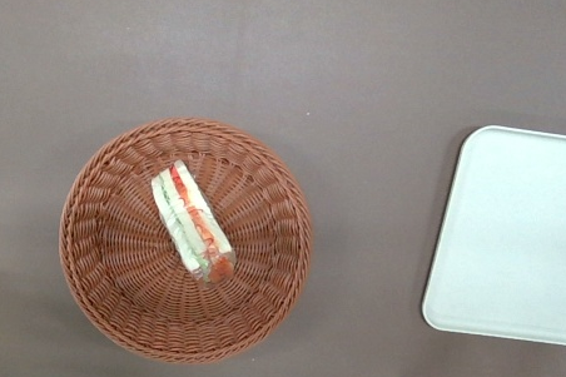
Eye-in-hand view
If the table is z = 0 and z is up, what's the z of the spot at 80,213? 1.8 inches
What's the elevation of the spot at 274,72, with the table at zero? 0.0 inches
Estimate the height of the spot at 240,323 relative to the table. 1.2 inches
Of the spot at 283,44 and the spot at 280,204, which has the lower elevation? the spot at 283,44
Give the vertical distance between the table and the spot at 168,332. 1.4 inches
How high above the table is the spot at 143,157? 0.9 inches
